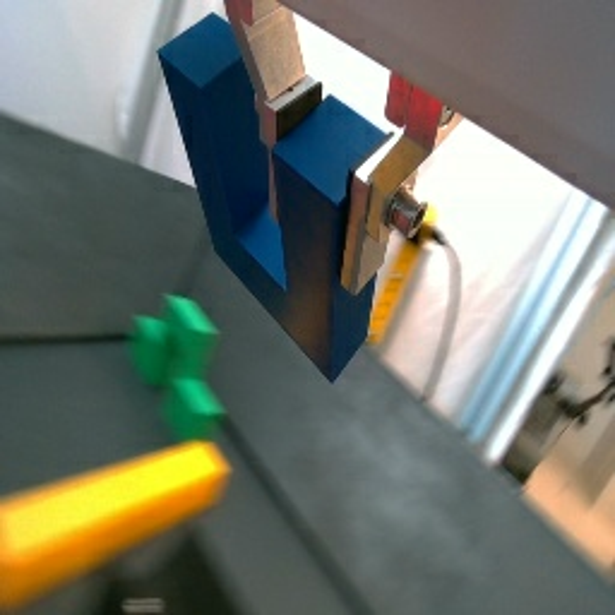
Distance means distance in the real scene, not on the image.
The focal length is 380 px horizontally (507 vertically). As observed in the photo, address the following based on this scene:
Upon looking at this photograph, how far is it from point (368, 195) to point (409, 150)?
15 millimetres

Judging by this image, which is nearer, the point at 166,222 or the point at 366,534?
the point at 366,534

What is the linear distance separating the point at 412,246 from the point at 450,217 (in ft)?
0.21

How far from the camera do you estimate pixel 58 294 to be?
47.2 cm

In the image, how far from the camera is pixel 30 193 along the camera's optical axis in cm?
45.6

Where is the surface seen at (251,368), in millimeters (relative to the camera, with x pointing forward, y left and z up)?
(556, 72, -65)

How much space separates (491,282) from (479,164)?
127 mm

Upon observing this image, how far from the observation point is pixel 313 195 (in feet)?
0.40

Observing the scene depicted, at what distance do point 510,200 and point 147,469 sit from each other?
0.51 m

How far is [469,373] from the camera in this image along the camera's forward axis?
54.8 cm

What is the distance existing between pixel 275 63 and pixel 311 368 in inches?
17.34

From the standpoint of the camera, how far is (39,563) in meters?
0.26

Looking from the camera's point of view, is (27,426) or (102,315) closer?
(27,426)

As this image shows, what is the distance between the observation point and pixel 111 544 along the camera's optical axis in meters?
0.31

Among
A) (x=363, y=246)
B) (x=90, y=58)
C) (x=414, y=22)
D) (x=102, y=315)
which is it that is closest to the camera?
(x=414, y=22)

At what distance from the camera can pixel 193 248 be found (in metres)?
0.67

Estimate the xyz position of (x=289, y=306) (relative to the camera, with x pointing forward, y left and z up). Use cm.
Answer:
(18.1, 0.5, 0.1)

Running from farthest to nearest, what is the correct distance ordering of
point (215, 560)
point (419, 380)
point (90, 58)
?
point (90, 58) > point (419, 380) > point (215, 560)

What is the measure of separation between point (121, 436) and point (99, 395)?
0.06 meters

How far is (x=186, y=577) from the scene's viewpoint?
31.7 cm

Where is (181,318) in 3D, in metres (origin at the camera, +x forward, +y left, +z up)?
(0.465, 0.147, -0.008)

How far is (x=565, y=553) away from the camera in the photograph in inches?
16.06
